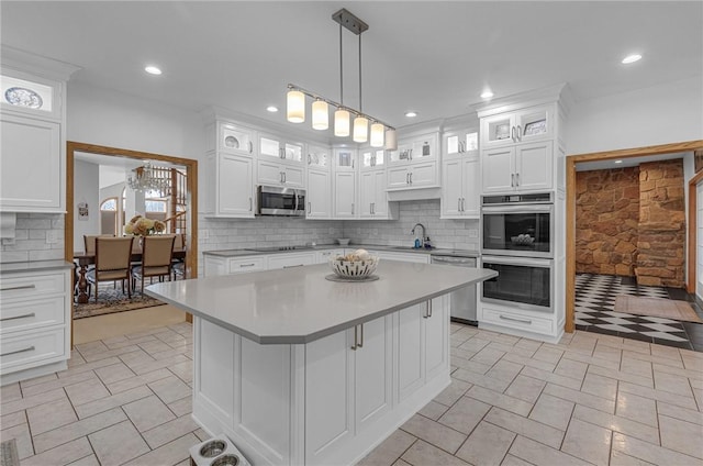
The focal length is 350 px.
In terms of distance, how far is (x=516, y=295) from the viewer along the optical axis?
151 inches

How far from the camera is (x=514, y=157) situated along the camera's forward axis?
3.83m

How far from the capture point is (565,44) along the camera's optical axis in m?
2.69

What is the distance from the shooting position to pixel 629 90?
358cm

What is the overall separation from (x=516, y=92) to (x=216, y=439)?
13.1 ft

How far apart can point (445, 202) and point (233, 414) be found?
369cm

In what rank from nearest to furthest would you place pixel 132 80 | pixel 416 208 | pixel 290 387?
pixel 290 387 → pixel 132 80 → pixel 416 208

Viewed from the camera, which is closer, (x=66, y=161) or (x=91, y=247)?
(x=66, y=161)

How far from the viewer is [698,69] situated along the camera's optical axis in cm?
313

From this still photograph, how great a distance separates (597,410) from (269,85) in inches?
150

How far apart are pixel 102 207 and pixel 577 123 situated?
12417 mm

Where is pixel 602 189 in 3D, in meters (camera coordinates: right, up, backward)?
(5.68, 0.98, -7.89)

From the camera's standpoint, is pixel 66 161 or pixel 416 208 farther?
pixel 416 208

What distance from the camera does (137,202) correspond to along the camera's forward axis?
10758mm

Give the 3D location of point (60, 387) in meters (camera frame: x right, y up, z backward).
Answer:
(-2.24, -1.19, -2.68)

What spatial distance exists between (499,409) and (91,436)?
2.57 m

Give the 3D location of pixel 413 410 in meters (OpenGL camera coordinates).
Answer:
(0.41, -1.17, -2.30)

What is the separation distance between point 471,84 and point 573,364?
2.79m

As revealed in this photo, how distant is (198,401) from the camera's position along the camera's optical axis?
2.16 m

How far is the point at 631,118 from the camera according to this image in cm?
360

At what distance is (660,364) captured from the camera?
311 centimetres

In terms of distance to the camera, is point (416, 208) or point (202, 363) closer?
point (202, 363)

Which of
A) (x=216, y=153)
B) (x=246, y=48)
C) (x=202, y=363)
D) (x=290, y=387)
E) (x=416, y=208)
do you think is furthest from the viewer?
(x=416, y=208)
